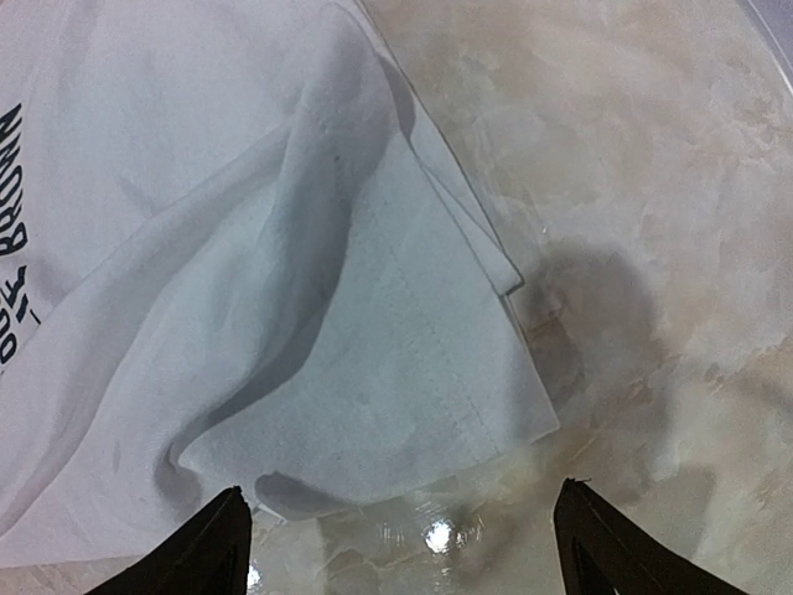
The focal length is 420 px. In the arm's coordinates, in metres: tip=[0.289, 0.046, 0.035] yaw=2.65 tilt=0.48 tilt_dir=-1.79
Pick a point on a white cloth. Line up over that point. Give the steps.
White cloth: at (257, 263)
Going straight down, the gripper lands at: (415, 474)
Offset right in the image: about -0.046 m
Offset up in the image: about 0.064 m
Image right, in the arm's axes = (cos(yaw), sin(yaw)) = (cos(2.65), sin(2.65)) = (-0.882, 0.472)
Image up, in the arm's axes = (-sin(yaw), cos(yaw)) = (-0.472, -0.882)
Move = offset right * image right + offset up * image up = -0.046 * (-0.882, 0.472) + 0.064 * (-0.472, -0.882) = (0.010, -0.078) m
New position = tip + move = (0.289, 0.046) + (0.010, -0.078) = (0.299, -0.032) m
Length of the move = sqrt(0.010^2 + (-0.078)^2) = 0.079 m
Lined up before the move (within 0.02 m)? 0.079 >= 0.02, so no
